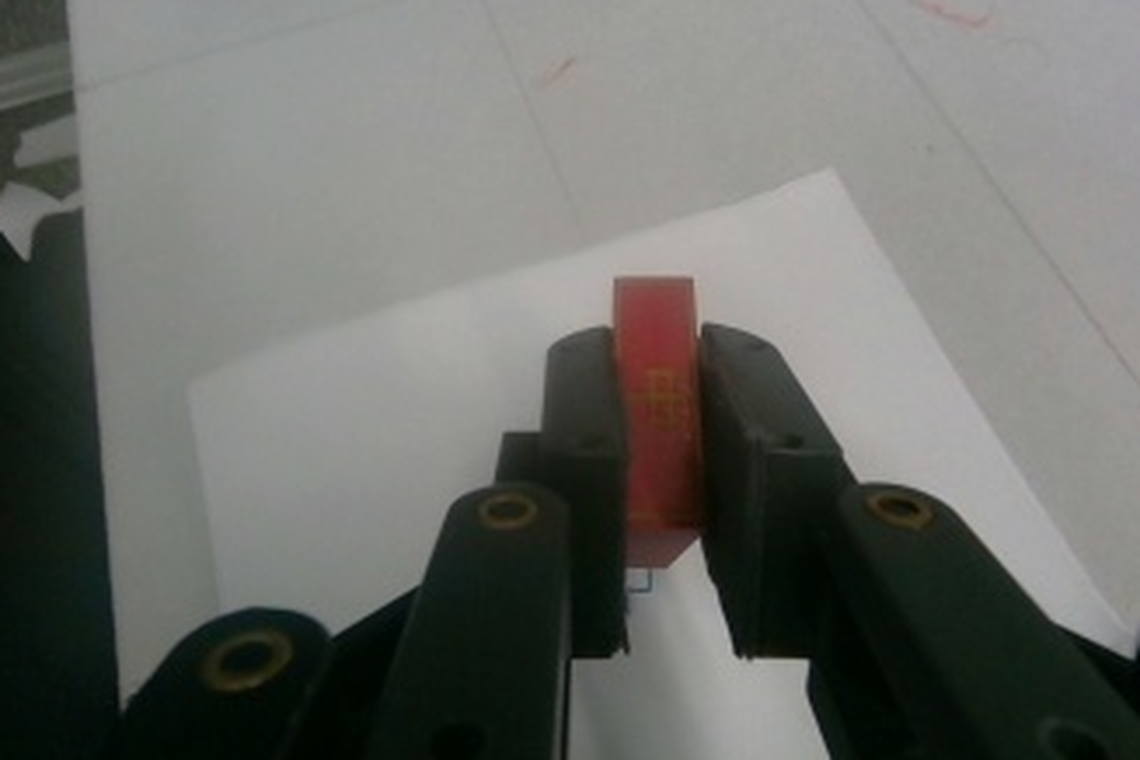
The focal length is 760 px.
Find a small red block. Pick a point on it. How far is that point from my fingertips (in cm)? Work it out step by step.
Where the fingertips would meet: at (647, 392), depth ~ 11.2 cm
Small red block: at (657, 402), depth ~ 9.6 cm
Ahead = object depth - fingertip depth = 9.6 - 11.2 = -1.6 cm
Right of the fingertips ~ 0.0 cm
Down from the fingertips ~ 0.0 cm
Distance = sqrt(ahead**2 + right**2 + down**2) = sqrt((-1.6)**2 + 0.0**2 + 0.0**2) = 1.6 cm
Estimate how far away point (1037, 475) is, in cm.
14.3
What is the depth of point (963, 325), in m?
0.157
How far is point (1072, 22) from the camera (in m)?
0.192
